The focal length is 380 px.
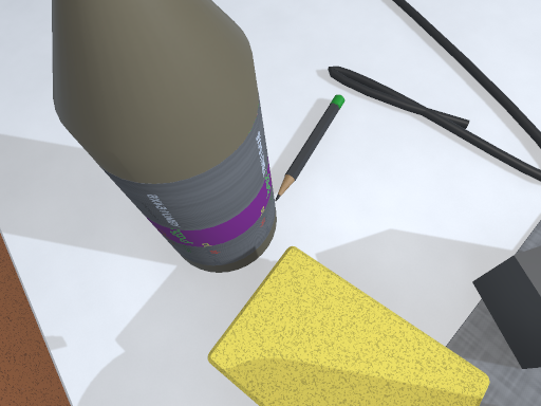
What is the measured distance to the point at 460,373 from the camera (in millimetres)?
168

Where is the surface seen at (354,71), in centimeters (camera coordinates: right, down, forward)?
(6.5, -10.3, 29.6)

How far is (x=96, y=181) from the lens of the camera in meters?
0.269

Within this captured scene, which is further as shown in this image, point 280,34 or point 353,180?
point 280,34

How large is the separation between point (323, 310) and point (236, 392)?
0.225 ft

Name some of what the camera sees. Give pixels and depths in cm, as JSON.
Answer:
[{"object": "bottle", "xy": [170, 120], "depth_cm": 11.1}, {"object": "sponge", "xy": [336, 347], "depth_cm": 17.6}, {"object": "pencil", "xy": [311, 144], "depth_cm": 25.9}]

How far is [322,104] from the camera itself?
28.4cm

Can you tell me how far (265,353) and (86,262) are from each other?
136 millimetres

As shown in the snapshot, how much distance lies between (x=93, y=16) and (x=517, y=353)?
234 mm

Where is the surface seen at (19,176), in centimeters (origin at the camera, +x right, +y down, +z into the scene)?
(-18.3, -2.0, 27.6)

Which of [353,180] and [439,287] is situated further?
[353,180]

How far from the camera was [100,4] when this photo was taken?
0.093 m

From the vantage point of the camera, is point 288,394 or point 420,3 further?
point 420,3

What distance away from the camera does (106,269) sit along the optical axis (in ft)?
0.784

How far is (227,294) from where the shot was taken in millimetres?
226

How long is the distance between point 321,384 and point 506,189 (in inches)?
6.76

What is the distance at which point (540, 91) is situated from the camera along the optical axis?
0.898 ft

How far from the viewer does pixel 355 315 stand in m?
0.182
